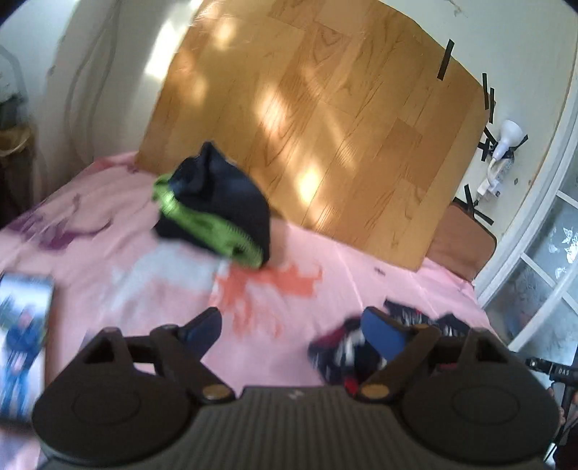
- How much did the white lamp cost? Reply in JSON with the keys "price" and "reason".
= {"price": null, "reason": "The photo can't show what the lamp cost, so I can't tell."}
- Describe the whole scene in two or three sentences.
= A bed with a pinkish sheet stands against a large wood-grain headboard, with dark bunched fabric lying on it in more than one place. A white lamp on a dark arm is at the right, near a window-like panel with a pale frame. The dark fingers of a gripper fill the bottom of the tilted view.
- Can you tell how far the white lamp at (509, 139) is from the camera? Give it in centimetres. Just the number.
= 52.3
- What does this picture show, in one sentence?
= It shows a gripper's view of a bed with a pinkish sheet, dark fabric items on top and a brown wooden headboard behind.
